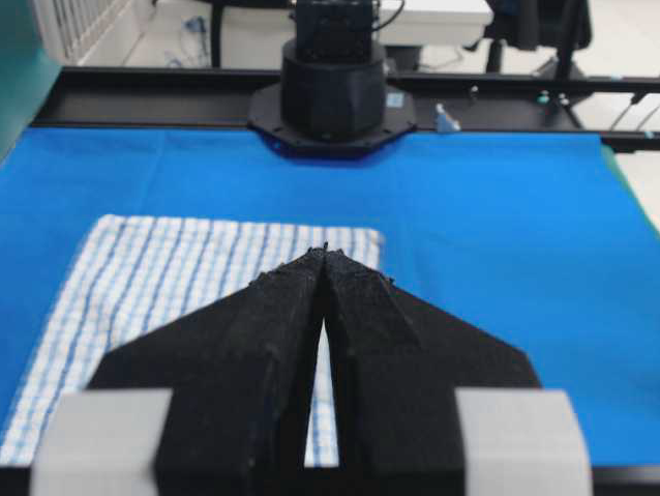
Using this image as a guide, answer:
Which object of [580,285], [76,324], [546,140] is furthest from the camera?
[546,140]

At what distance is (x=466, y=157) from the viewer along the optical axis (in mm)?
709

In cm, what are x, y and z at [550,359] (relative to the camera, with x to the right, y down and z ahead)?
(3.6, 1.8, 10.7)

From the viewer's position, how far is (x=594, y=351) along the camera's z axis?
0.096 meters

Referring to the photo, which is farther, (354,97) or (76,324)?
(354,97)

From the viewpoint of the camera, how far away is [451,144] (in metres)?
0.731

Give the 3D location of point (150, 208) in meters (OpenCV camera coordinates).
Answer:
(-0.167, -0.036, 0.608)

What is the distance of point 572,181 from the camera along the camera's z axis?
0.675m

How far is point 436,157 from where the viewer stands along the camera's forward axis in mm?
707

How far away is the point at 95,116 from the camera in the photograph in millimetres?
742

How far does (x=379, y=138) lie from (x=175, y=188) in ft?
0.720

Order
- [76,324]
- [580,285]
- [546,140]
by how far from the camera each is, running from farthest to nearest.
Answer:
[546,140] > [580,285] > [76,324]

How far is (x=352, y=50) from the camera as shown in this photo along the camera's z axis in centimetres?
65.6

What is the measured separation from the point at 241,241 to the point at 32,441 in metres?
0.481

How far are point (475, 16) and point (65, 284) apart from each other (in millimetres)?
809

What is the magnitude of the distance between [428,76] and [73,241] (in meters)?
0.483

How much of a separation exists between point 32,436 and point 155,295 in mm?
48

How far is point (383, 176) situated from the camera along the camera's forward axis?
0.670 m

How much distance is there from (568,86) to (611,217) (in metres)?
0.259

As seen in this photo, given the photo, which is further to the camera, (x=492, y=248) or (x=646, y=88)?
(x=646, y=88)

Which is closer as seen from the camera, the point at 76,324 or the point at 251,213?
the point at 76,324

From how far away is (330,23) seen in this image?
0.641 m

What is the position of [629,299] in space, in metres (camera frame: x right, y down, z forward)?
(0.238, 0.041, 0.525)
